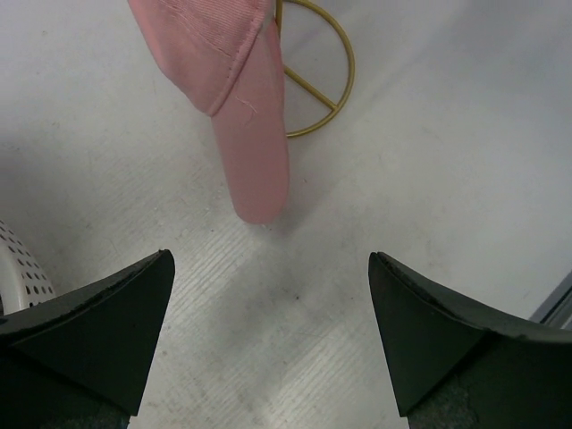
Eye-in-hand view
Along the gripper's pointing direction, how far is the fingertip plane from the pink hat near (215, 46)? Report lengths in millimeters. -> About 67 millimeters
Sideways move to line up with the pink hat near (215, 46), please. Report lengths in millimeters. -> Left 25 millimeters
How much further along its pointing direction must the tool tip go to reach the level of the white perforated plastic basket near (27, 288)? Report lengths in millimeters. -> About 16 millimeters
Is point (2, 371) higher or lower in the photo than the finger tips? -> Lower
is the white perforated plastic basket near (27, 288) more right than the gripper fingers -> Nope
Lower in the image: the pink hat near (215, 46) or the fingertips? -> The fingertips
